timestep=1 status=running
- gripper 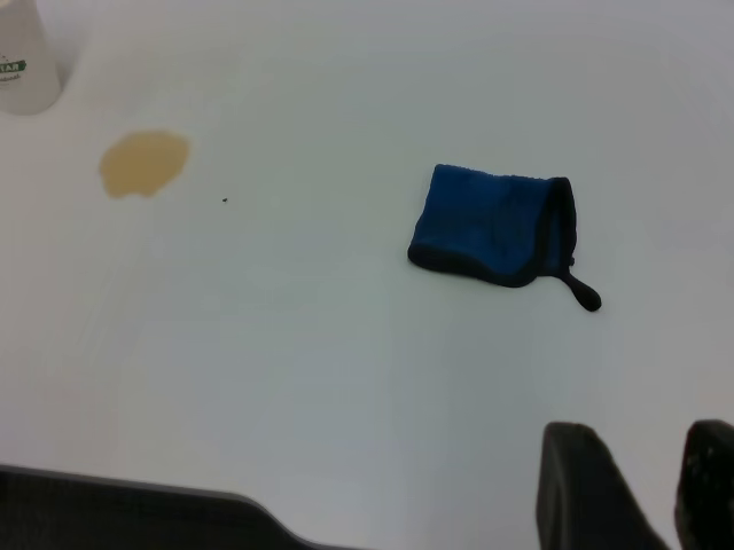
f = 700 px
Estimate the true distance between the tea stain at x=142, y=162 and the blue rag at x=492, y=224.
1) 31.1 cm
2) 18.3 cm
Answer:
1) 31.1 cm
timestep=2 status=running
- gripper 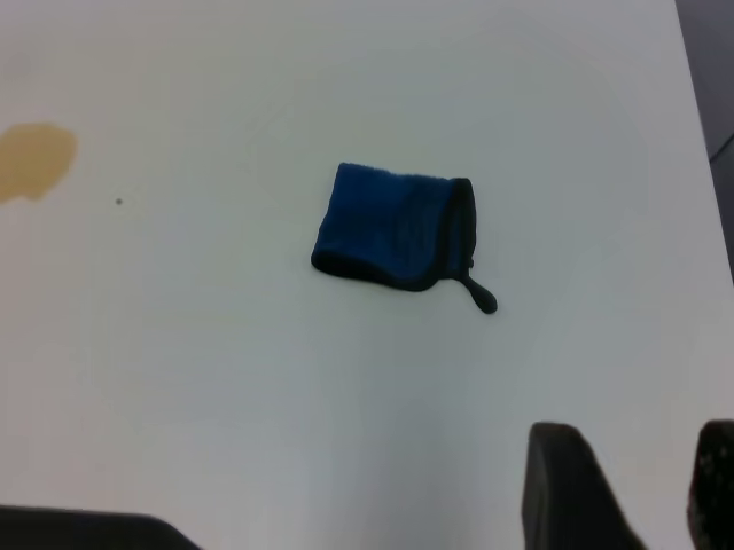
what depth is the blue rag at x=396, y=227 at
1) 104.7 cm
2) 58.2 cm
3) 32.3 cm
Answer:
2) 58.2 cm
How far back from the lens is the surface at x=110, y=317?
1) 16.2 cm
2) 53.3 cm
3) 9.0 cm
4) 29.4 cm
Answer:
2) 53.3 cm
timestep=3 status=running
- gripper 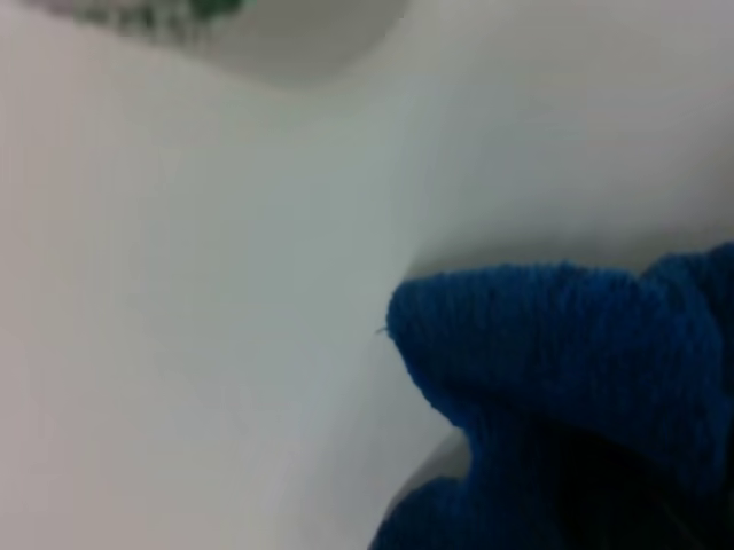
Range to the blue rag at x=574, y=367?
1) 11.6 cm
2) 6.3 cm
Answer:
1) 11.6 cm
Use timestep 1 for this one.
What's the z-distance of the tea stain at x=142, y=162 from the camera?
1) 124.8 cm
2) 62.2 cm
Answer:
2) 62.2 cm
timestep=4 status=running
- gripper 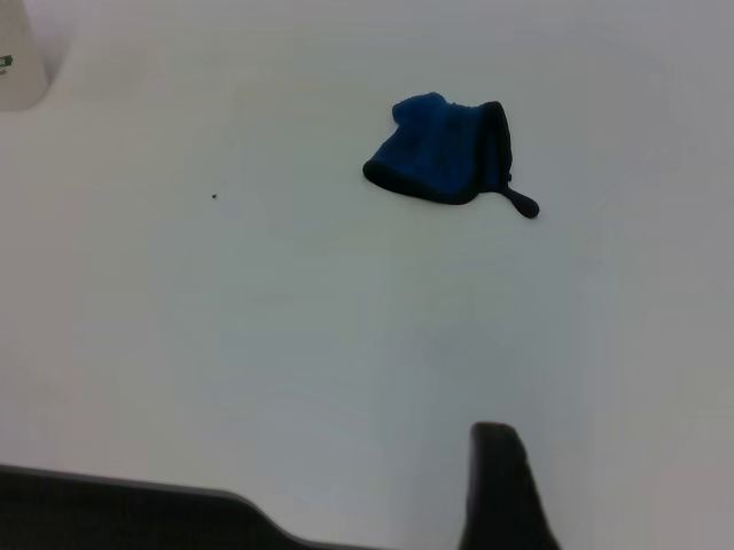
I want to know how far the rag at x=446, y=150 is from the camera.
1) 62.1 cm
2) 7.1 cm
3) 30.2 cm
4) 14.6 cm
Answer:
1) 62.1 cm
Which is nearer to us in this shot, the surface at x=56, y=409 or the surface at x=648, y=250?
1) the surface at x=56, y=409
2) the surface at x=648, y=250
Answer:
1) the surface at x=56, y=409
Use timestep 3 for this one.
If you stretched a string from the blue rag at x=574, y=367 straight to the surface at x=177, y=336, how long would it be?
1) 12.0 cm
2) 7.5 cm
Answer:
2) 7.5 cm
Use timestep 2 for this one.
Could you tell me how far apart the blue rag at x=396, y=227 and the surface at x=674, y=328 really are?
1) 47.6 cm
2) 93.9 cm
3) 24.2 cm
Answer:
3) 24.2 cm
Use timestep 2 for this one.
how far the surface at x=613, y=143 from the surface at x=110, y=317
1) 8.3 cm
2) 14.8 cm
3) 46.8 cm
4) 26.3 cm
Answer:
3) 46.8 cm
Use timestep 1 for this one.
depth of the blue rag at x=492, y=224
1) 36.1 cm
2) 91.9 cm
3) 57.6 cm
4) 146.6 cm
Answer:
3) 57.6 cm
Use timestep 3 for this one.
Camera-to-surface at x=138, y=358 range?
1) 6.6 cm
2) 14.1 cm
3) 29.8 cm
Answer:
2) 14.1 cm
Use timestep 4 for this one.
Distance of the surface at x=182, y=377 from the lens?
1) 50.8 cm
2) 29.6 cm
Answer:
1) 50.8 cm
